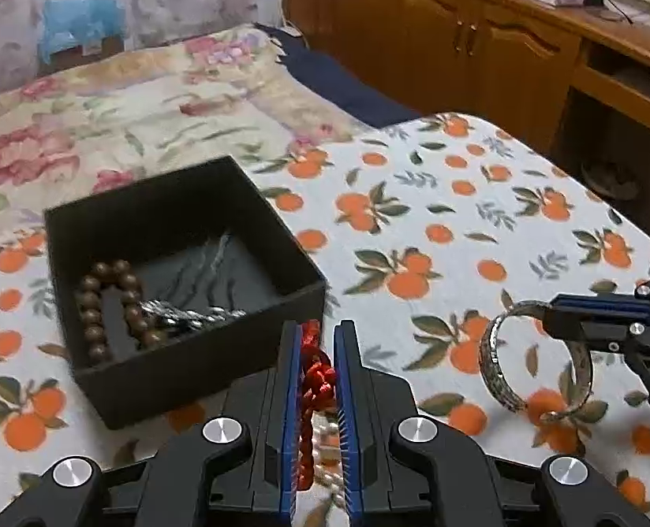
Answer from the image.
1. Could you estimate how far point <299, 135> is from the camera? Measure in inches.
38.6 inches.
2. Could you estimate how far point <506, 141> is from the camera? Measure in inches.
17.9 inches.
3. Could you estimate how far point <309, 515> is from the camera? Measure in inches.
8.1 inches.
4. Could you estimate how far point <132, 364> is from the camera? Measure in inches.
7.8 inches.
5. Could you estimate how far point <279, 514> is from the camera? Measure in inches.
2.8 inches.
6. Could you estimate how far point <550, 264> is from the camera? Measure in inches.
13.0 inches.
